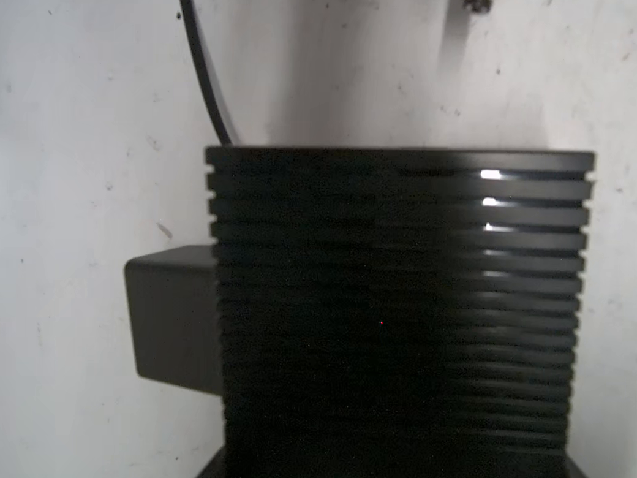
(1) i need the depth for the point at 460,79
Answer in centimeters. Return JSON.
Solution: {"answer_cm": 9.3}
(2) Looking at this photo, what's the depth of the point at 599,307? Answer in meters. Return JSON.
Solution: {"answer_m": 0.083}
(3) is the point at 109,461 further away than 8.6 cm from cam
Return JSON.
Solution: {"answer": true}
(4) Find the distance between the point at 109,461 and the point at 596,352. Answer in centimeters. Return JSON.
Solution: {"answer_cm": 20.6}
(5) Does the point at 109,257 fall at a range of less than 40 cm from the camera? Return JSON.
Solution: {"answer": true}
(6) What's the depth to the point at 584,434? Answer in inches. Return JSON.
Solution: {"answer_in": 3.5}
